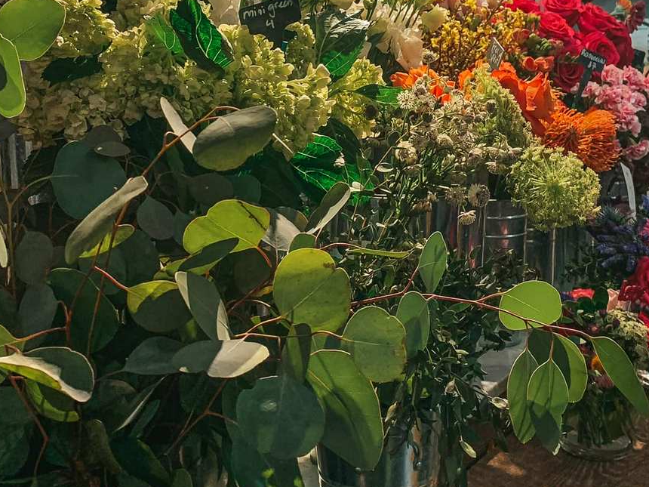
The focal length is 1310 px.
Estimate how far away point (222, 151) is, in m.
1.209
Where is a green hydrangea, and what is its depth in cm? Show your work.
Location: (279, 89)
Edge pixels: (227, 29), (317, 131)
Size in the image = √((317 − 227)² + (131 − 29)²) = 136 px
Real size ≈ 14.3 cm
Distance from the camera = focal length × real size ÷ size in the image = 1310 × 14.3 ÷ 136 = 137.7 cm
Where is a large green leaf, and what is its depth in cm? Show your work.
Location: (347, 408)
Edge pixels: (325, 349), (369, 470)
Size in the image = √((369 − 325)² + (470 − 349)²) = 129 px
Real size ≈ 11.0 cm
Distance from the camera = focal length × real size ÷ size in the image = 1310 × 11.0 ÷ 129 = 111.7 cm
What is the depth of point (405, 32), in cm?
191.6
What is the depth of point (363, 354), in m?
1.138
